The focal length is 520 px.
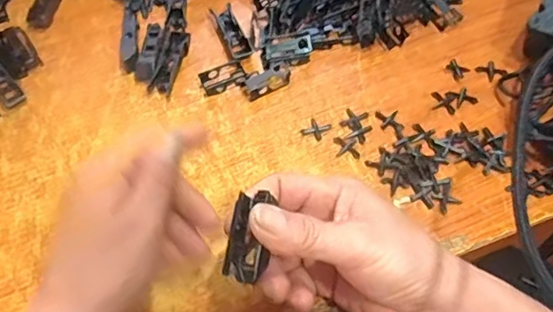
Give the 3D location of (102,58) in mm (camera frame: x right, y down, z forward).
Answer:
(-156, -86, 458)

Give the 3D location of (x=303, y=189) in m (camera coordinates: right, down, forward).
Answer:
(0.015, 0.020, 0.303)

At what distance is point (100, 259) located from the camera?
242mm

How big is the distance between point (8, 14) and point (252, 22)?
23.9cm

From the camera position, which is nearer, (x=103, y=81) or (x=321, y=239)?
(x=321, y=239)

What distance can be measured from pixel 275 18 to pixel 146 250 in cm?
27.7

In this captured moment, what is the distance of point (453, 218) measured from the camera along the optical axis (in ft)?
1.217

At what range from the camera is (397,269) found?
0.267 meters

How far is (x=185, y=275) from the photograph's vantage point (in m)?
0.345

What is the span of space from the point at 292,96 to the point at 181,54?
10.5 cm

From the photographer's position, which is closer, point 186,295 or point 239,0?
point 186,295

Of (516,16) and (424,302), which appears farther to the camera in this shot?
(516,16)

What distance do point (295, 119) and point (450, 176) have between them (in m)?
0.124

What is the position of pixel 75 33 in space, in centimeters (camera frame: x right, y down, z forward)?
(-18.8, -11.3, 47.9)

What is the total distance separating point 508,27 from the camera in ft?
1.555

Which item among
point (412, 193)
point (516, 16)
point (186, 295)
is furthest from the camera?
point (516, 16)

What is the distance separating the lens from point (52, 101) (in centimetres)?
43.2

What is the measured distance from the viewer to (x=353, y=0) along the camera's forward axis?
46.7cm

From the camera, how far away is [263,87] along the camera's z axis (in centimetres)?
43.2

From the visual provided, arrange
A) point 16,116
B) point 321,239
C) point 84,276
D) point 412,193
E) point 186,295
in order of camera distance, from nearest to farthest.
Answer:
point 84,276, point 321,239, point 186,295, point 412,193, point 16,116

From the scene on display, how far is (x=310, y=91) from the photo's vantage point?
437mm

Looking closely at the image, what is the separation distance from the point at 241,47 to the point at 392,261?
257mm

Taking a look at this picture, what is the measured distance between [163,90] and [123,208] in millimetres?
194
